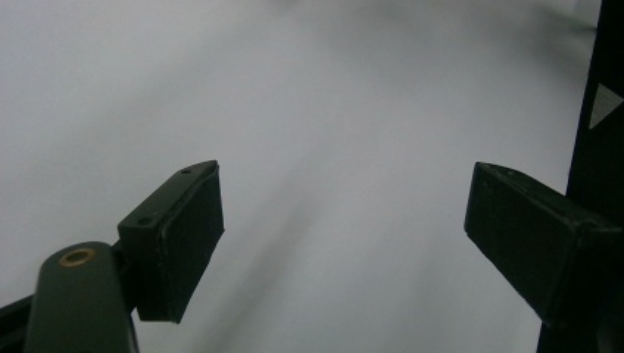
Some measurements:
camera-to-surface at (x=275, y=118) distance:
19.9 centimetres
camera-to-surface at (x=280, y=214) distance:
17.2 centimetres
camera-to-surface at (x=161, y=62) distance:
20.0 centimetres
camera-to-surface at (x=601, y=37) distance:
31.6 centimetres
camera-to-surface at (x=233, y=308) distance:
14.7 centimetres
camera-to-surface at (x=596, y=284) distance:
6.6 centimetres
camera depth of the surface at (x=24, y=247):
14.0 centimetres
